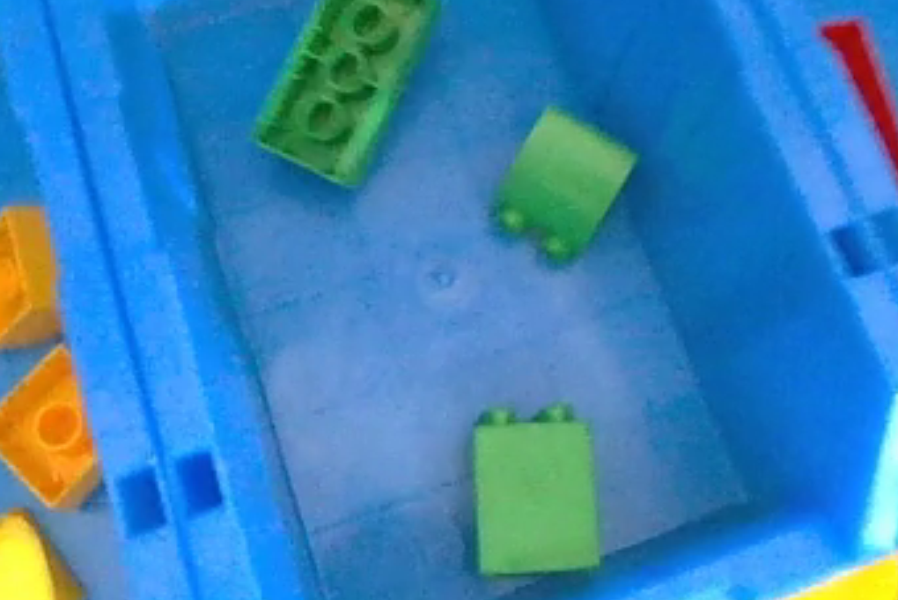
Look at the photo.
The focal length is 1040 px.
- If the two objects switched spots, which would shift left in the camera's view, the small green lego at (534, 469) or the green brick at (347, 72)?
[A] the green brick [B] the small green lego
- [B]
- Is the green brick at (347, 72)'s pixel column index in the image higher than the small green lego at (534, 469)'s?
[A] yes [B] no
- [B]
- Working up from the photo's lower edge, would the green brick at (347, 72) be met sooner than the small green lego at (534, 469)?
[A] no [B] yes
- [A]
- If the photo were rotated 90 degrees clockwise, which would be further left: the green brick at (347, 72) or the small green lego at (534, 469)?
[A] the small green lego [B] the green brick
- [A]
